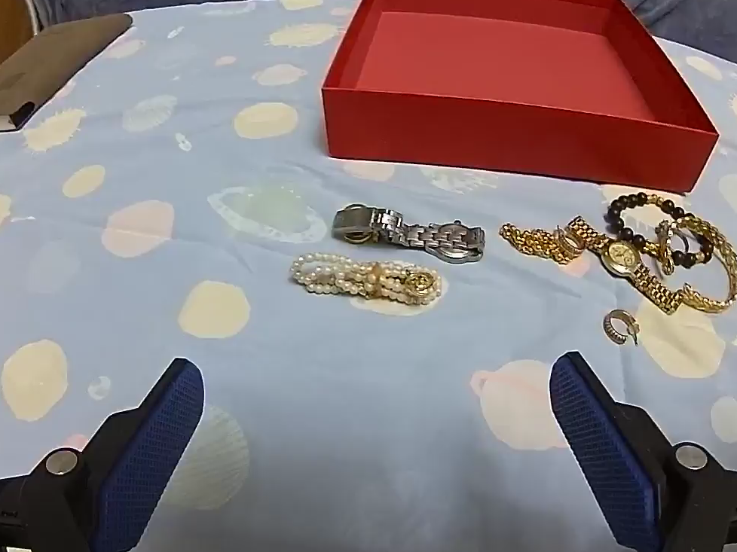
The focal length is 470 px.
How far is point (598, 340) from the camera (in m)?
0.20
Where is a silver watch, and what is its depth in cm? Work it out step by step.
Location: (454, 242)
Edges: (334, 217), (484, 247)
Apparent size = sqrt((484 - 334)^2 + (247 - 217)^2) = 153 px
Physical size: about 7.6 cm
Depth = focal length * physical size / apparent size = 470 * 7.6 / 153 = 23.3 cm
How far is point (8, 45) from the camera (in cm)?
79.2
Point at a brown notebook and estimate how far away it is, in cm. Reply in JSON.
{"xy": [2, 103], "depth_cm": 33.1}
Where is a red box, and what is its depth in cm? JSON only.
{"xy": [451, 69], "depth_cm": 35.1}
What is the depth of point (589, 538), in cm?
13.8
